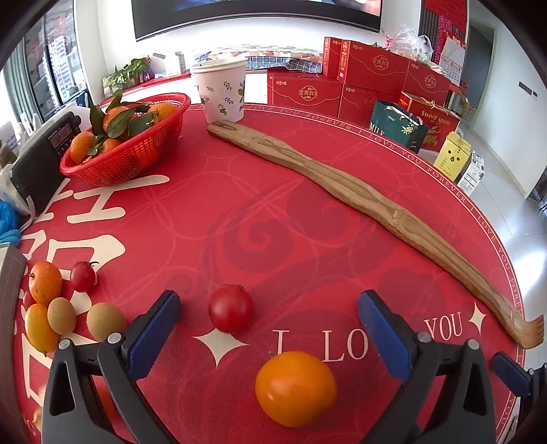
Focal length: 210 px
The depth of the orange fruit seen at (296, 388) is 6.5cm.
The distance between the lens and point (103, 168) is 13.6cm.
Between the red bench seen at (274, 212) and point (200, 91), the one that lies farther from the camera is point (200, 91).
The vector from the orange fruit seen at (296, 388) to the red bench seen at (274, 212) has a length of 11.4cm.
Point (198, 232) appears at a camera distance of 14.1cm.
